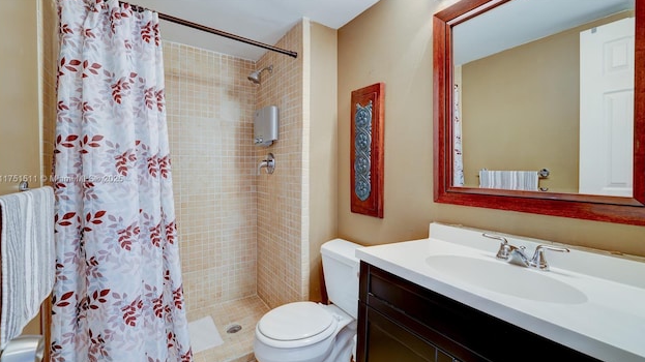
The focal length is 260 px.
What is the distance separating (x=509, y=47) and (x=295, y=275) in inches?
69.4

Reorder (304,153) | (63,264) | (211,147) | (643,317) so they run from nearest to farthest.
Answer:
(643,317)
(63,264)
(304,153)
(211,147)

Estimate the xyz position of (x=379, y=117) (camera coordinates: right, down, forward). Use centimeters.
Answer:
(35, -39, 160)

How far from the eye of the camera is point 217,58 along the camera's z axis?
7.48 feet

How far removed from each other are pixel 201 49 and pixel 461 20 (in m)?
1.98

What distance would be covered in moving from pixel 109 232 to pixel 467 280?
5.15ft

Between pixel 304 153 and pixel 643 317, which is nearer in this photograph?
pixel 643 317

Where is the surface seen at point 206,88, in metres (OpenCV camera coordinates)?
(-1.00, -0.80, 2.24)

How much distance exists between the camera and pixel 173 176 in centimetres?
211

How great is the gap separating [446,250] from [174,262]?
1.36m

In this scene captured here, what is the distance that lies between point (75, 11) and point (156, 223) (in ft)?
3.44

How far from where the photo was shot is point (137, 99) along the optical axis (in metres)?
1.32

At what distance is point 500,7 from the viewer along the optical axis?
112 centimetres

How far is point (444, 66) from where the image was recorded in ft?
4.23

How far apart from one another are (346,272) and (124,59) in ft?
5.22

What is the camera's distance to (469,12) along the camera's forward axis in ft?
3.95

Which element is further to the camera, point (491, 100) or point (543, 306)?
point (491, 100)

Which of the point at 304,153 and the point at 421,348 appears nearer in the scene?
the point at 421,348

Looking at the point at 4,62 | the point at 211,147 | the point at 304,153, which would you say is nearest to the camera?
the point at 4,62

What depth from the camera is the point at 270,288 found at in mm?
2227

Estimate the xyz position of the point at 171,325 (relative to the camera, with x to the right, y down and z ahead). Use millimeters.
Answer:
(-821, 784, 1416)

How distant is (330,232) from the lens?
1961 mm

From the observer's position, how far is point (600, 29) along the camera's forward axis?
34.8 inches
